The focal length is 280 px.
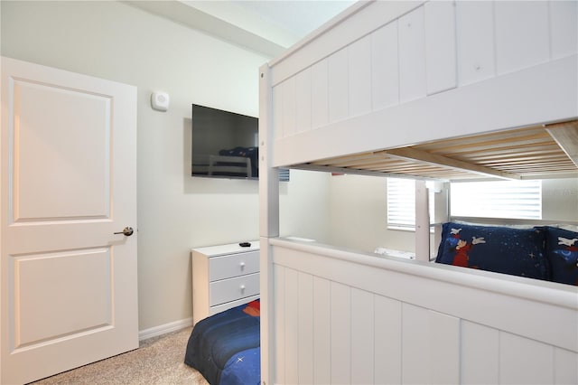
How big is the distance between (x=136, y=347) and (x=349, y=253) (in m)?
2.17

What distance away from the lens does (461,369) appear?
61cm

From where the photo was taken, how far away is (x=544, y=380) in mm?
506

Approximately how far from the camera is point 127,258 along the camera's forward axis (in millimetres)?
2168

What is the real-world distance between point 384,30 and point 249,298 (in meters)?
2.48

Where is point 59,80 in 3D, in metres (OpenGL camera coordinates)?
(-1.57, 0.76, -1.91)

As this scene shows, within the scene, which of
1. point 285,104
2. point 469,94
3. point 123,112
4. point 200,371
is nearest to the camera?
point 469,94

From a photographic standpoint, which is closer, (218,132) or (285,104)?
(285,104)

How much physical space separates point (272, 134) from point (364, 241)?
286 centimetres

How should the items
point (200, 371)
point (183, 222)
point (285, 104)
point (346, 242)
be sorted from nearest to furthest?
point (285, 104)
point (200, 371)
point (183, 222)
point (346, 242)

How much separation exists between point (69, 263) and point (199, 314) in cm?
110

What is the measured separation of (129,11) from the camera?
7.73 feet

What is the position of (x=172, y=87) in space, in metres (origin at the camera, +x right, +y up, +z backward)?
(-1.07, 0.97, -2.57)

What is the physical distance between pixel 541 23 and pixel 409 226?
293cm

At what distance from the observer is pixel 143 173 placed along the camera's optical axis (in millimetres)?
2410

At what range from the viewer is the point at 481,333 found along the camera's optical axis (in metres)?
0.58

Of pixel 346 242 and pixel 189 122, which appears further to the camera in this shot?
pixel 346 242

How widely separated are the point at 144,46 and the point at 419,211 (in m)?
2.66

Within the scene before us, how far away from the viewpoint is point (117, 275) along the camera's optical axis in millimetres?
2123

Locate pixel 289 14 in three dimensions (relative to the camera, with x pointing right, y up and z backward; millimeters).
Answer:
(5, 1788, -2820)

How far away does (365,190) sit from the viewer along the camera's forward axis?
3629 mm

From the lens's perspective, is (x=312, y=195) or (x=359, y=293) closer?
(x=359, y=293)

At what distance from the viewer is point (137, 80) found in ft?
7.86
